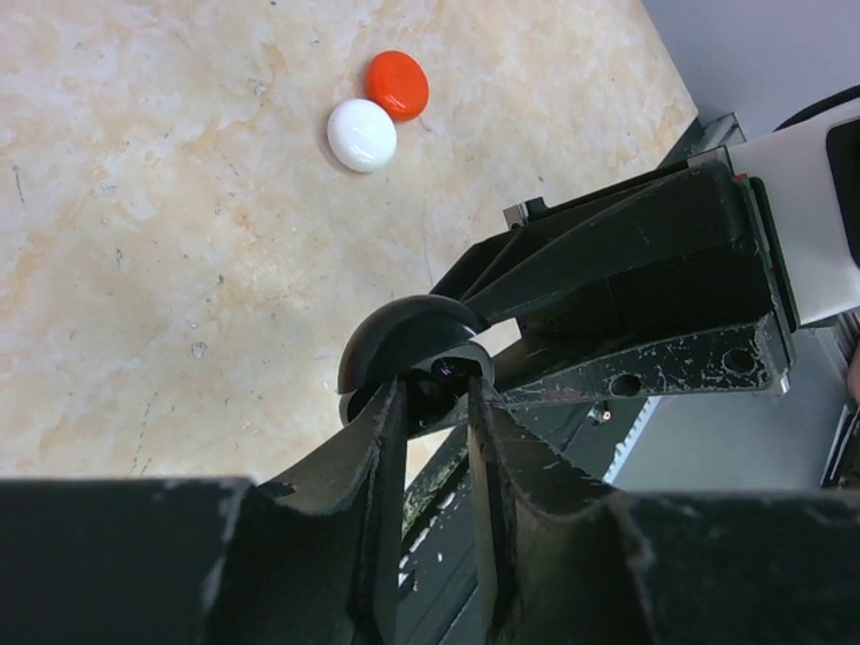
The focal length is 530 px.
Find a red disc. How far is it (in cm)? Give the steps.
Position in the image: (397, 83)
Edge pixels: (371, 61), (425, 108)
Size in the image = √((425 − 371)² + (108 − 61)²) = 72 px
Physical size ≈ 4.8 cm
Distance = focal length × physical size ÷ size in the image = 530 × 4.8 ÷ 72 = 35.3 cm
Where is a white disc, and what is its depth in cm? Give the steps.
Position in the image: (360, 135)
Edge pixels: (340, 103), (382, 166)
Size in the image = √((382 − 340)² + (166 − 103)²) = 76 px
Physical size ≈ 4.8 cm
Distance = focal length × physical size ÷ size in the image = 530 × 4.8 ÷ 76 = 33.5 cm
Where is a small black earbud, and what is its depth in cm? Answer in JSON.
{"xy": [444, 384], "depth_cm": 15.5}
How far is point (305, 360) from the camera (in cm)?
33.6
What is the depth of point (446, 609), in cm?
37.1
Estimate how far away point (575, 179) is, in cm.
49.1
